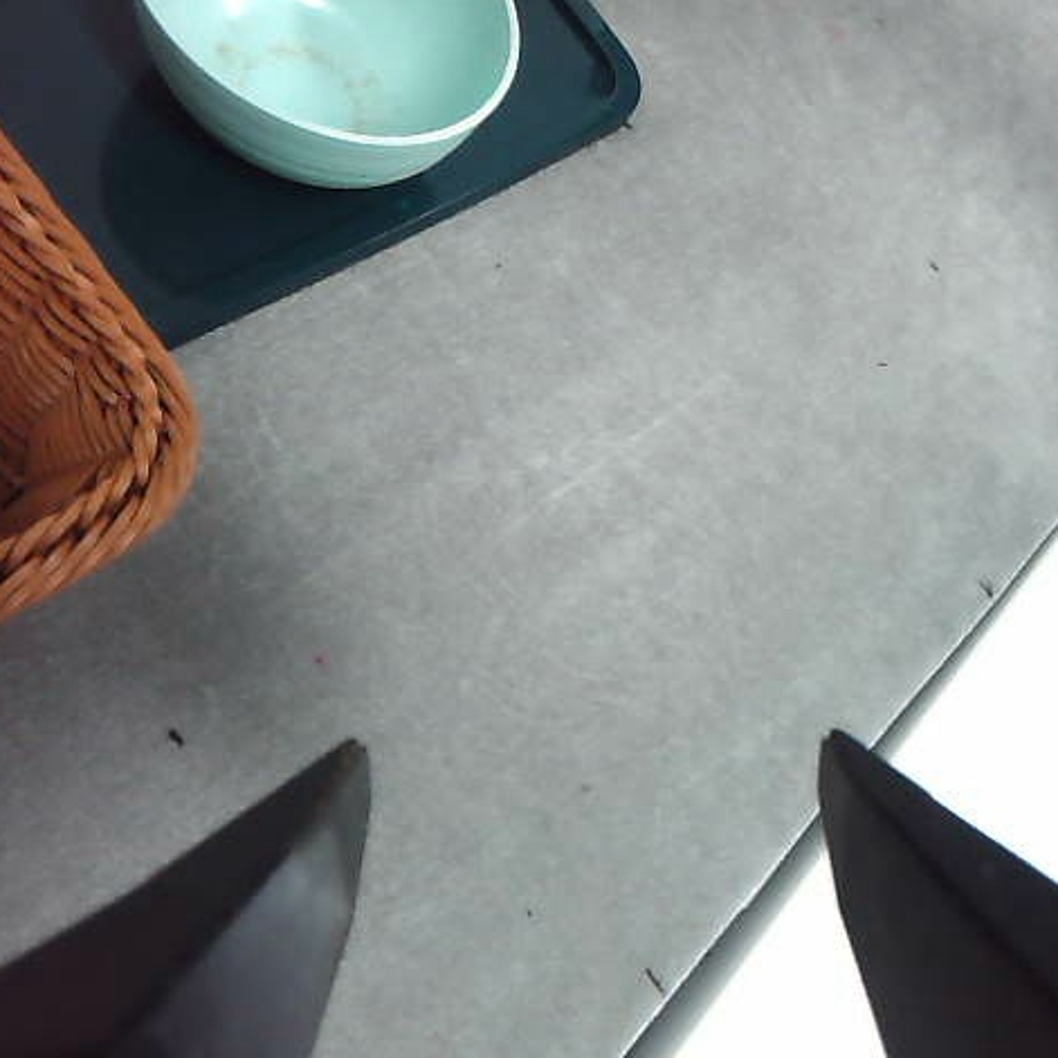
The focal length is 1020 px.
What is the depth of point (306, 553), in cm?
31.1
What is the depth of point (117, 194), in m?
0.32
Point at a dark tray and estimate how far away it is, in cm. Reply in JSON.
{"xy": [537, 115], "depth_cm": 40.7}
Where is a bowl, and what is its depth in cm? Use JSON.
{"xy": [338, 81], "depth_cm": 37.1}
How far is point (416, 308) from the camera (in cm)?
35.7
